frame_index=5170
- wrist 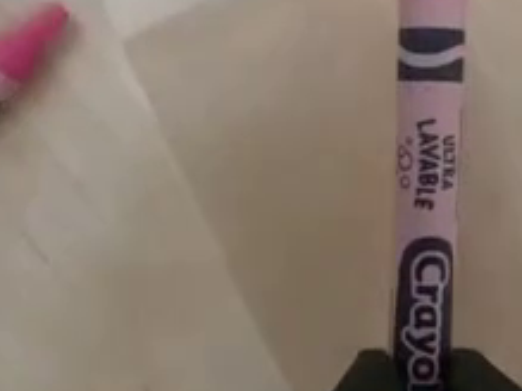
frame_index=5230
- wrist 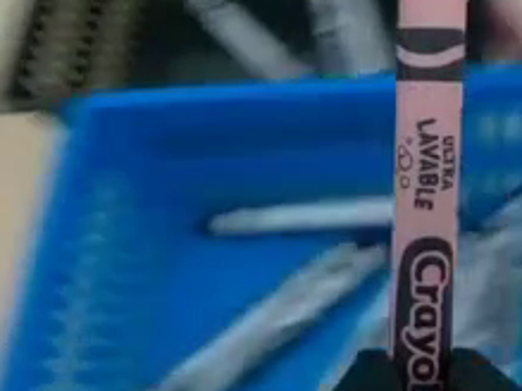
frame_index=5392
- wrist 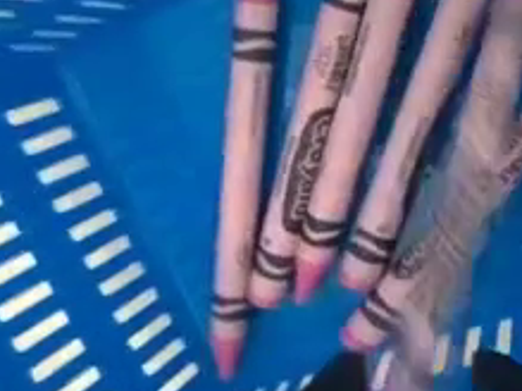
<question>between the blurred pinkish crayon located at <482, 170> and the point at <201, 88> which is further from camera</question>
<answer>point at <201, 88></answer>
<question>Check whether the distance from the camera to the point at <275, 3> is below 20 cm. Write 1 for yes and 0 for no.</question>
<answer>1</answer>
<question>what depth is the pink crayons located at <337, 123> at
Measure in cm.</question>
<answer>15.2</answer>
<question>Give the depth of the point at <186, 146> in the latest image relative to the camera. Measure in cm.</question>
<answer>17.7</answer>
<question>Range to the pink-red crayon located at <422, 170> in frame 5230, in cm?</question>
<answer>9.5</answer>
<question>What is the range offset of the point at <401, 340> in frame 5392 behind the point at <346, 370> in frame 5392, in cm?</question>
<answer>6.1</answer>
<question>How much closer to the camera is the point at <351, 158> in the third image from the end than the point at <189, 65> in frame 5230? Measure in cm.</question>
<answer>19.3</answer>
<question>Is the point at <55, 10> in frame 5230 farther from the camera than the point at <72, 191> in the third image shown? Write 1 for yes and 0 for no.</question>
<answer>1</answer>
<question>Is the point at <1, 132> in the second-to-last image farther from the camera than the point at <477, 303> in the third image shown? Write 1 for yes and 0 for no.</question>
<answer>1</answer>
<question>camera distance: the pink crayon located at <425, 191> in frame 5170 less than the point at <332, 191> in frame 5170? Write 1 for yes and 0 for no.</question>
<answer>1</answer>
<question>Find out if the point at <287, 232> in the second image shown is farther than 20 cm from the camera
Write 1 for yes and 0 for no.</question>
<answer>1</answer>
